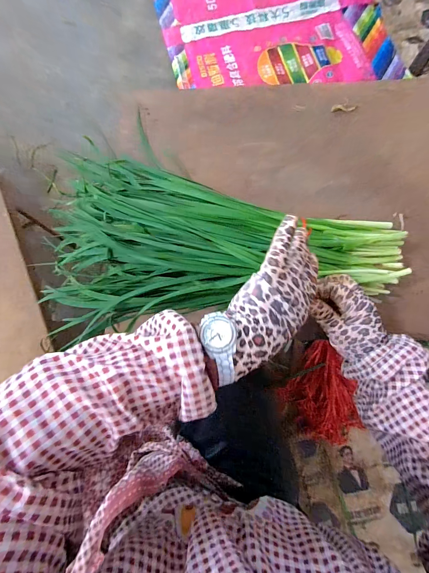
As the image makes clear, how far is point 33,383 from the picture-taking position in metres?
0.19

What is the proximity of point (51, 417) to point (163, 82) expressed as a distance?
1.27 meters

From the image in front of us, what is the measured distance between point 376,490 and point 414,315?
63.0 cm

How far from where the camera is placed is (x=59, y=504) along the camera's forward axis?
174mm

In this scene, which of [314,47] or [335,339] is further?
[314,47]

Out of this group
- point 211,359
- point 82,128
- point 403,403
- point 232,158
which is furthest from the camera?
point 82,128

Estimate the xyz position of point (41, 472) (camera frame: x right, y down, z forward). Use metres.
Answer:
(-0.122, 0.130, 0.177)

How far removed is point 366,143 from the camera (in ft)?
1.47

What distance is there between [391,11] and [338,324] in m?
1.45

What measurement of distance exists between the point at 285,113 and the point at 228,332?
44.6 centimetres

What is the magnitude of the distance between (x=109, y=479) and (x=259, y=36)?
1.46m

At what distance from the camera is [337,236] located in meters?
0.34

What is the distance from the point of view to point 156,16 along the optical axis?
102.5 cm

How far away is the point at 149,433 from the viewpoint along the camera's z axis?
1.630 ft

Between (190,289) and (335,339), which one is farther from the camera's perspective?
(190,289)

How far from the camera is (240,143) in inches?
17.79

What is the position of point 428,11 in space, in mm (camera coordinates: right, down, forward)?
(830, -1063, 975)

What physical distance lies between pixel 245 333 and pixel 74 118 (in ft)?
3.65

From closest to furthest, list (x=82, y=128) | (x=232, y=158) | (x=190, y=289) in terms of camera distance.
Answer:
(x=190, y=289) → (x=232, y=158) → (x=82, y=128)

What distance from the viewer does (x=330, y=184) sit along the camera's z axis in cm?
43.8

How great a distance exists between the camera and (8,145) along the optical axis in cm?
91.6

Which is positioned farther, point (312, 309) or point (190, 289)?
point (190, 289)

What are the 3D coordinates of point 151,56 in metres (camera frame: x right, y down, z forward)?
(-0.253, -0.927, 1.017)
